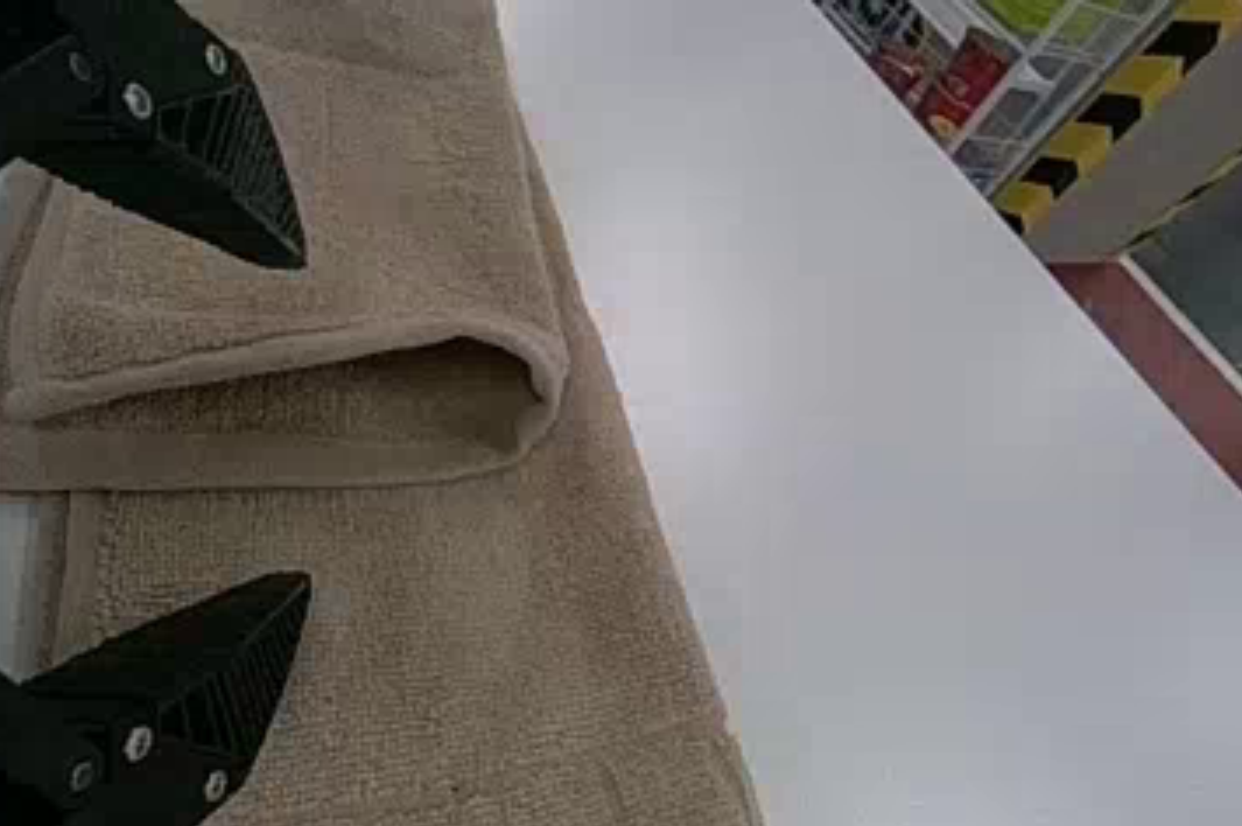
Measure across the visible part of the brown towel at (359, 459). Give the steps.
Physical size ≈ 16.1 cm
Edge pixels: (68, 557), (605, 378)
Size in the image = √((605 − 68)² + (557 − 378)²) = 566 px
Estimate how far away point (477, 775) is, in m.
0.185
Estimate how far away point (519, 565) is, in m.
0.222
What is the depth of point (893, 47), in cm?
164.4
